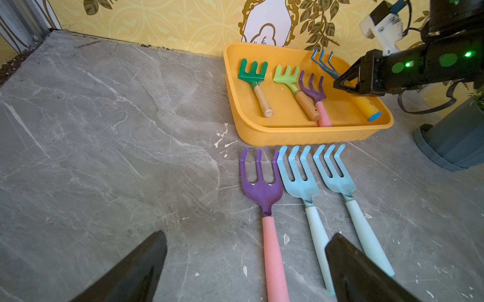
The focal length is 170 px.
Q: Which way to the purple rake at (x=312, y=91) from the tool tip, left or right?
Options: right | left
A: right
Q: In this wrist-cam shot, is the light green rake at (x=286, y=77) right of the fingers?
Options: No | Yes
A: Yes
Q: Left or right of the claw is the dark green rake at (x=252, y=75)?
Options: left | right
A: right
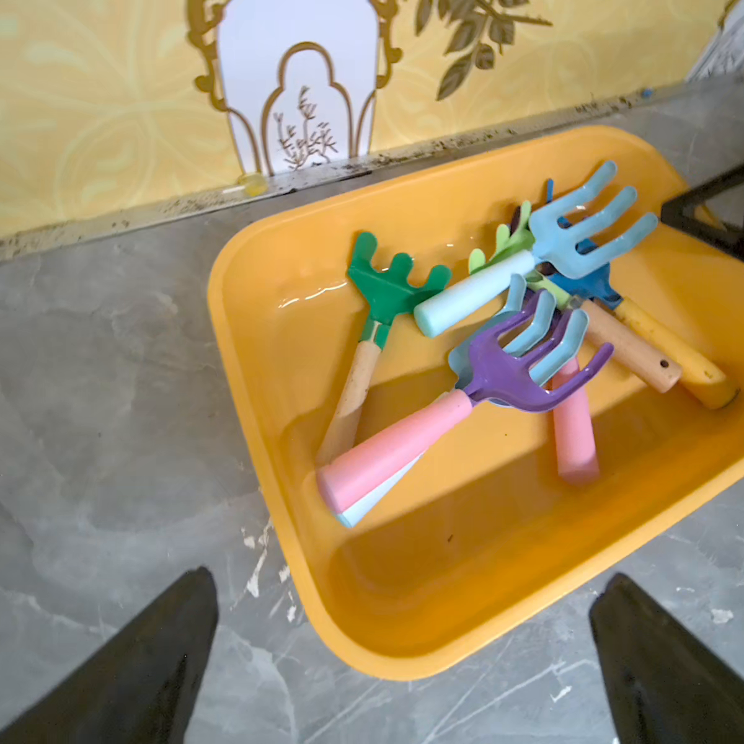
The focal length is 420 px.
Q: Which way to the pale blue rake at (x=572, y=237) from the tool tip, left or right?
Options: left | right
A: right
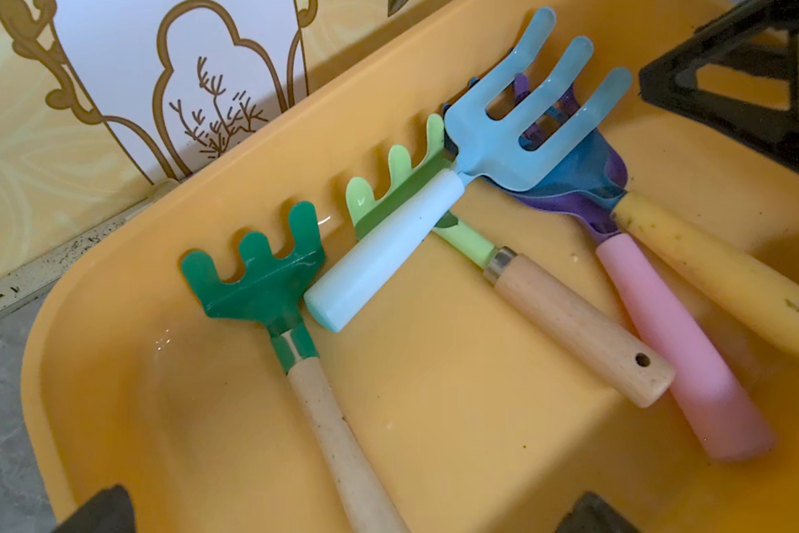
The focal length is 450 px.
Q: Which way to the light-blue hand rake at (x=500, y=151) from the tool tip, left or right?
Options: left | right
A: right
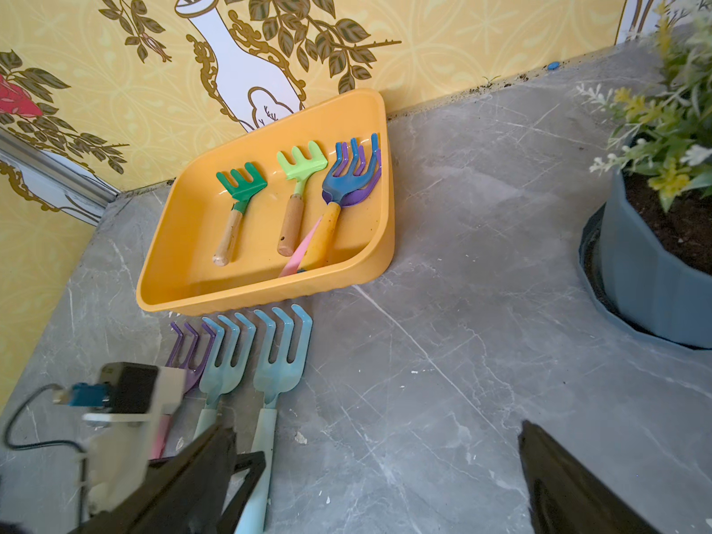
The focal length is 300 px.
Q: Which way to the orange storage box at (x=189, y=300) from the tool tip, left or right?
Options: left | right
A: left
